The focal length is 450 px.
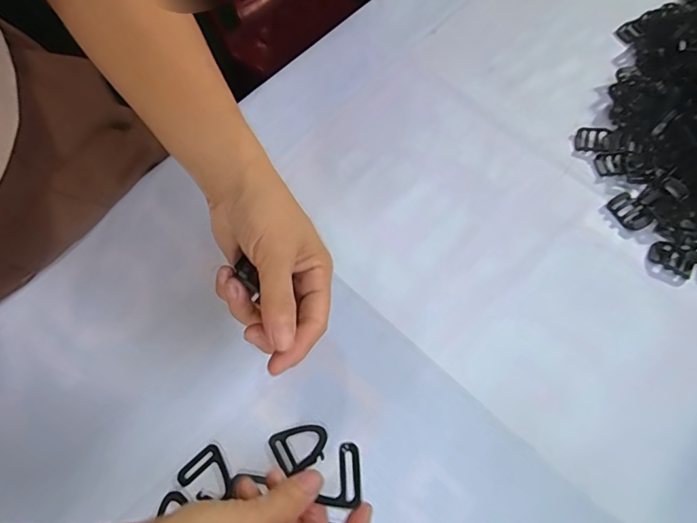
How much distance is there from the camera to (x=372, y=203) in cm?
45.4

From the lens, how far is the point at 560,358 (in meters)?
0.395

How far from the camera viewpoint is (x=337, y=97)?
1.643 feet

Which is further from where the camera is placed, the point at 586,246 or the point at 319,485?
the point at 586,246

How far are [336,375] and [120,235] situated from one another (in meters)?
0.240

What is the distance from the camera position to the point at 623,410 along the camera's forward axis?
379 mm

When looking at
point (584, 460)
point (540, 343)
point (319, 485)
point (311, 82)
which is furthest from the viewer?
point (311, 82)

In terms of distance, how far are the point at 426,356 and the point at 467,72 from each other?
35.7 cm

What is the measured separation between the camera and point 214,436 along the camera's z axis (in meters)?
0.362

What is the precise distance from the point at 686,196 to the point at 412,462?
35.9 centimetres

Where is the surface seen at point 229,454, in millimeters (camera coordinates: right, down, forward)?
(-94, 152, 357)

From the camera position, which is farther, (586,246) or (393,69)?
(393,69)

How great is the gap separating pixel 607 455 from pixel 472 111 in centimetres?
36.2

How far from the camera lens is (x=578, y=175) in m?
0.466

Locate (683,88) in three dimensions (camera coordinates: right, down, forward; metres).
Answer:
(0.343, -0.178, 0.462)

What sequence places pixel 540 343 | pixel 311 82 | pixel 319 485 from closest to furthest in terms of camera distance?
pixel 319 485, pixel 540 343, pixel 311 82

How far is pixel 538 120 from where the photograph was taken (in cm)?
49.9

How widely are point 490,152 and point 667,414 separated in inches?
11.28

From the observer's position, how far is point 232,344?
0.392m

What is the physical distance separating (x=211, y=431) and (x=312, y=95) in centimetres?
35.1

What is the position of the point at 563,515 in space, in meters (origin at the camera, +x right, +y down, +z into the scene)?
(0.161, 0.190, 0.342)

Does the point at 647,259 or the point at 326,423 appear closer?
the point at 326,423

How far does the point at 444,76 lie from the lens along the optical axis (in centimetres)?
53.7
